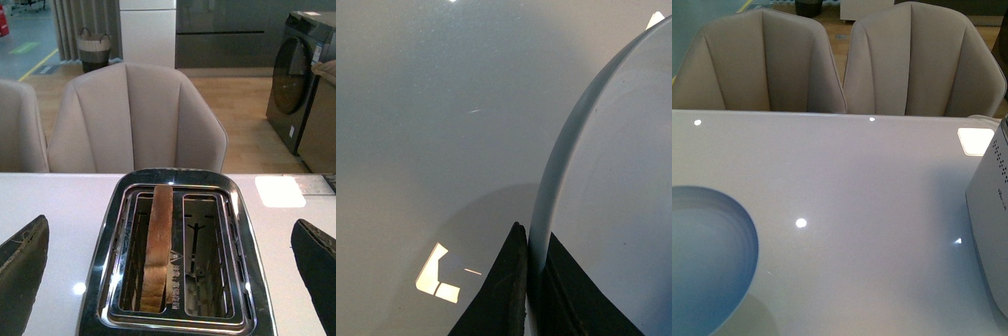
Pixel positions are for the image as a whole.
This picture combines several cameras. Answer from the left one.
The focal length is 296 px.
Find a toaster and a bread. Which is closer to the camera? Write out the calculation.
Toaster: pixel (175, 255), depth ≈ 26.8 cm
Bread: pixel (156, 248), depth ≈ 23.9 cm
Comparison: 23.9 < 26.8
Closer: bread
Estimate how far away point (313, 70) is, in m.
1.776
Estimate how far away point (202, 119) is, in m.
0.828
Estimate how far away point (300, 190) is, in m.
0.643
